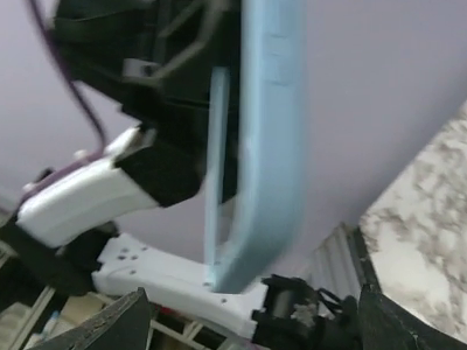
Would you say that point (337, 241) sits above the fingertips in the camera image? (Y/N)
Y.
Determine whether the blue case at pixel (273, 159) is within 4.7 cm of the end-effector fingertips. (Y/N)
N.
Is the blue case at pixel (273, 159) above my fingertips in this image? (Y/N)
Y.
